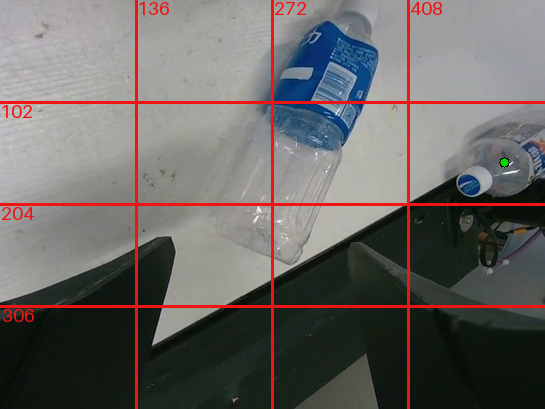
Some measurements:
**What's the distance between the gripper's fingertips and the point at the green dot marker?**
34.4 cm

